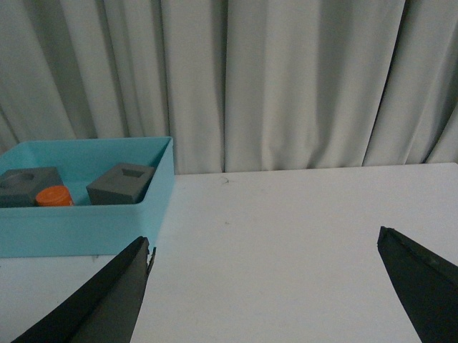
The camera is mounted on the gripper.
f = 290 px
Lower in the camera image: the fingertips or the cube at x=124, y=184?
The fingertips are lower in the camera image.
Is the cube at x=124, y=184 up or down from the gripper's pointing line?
In the gripper frame, the vertical direction toward the cube at x=124, y=184 is down.
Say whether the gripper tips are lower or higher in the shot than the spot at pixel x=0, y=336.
The gripper tips are higher in the shot.
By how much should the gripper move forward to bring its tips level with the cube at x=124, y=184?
31.3 centimetres in the pointing direction.
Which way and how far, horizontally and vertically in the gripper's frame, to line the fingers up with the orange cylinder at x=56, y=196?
The sideways and vertical offset from the gripper's axis to the orange cylinder at x=56, y=196 is 28.2 centimetres to the left and 18.2 centimetres down.
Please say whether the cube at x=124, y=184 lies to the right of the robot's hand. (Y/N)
N
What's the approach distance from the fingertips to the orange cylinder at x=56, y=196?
Something like 29.2 centimetres.
